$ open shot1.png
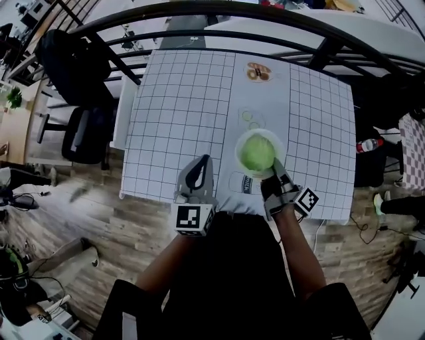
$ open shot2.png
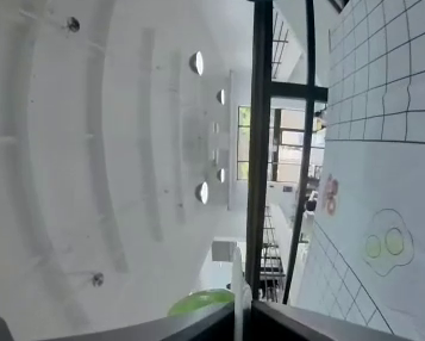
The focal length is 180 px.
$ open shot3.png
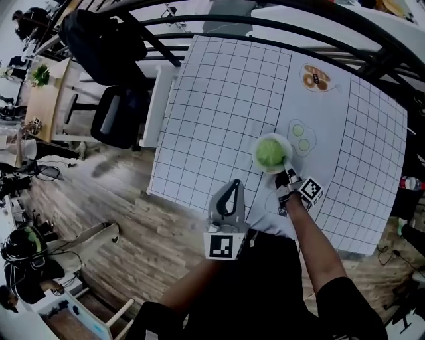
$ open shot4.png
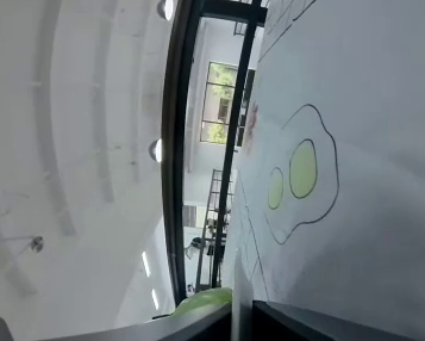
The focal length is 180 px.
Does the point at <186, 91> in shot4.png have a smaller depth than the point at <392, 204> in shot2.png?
no
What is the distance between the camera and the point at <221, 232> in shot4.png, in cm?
73.6
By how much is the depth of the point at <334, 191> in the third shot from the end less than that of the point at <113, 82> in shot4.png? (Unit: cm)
314.7
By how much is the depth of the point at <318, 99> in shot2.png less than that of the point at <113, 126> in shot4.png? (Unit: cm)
321.8
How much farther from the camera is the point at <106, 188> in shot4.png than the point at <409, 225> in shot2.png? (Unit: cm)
368.2
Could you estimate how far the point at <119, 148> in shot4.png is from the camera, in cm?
411.9
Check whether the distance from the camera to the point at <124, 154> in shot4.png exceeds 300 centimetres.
yes
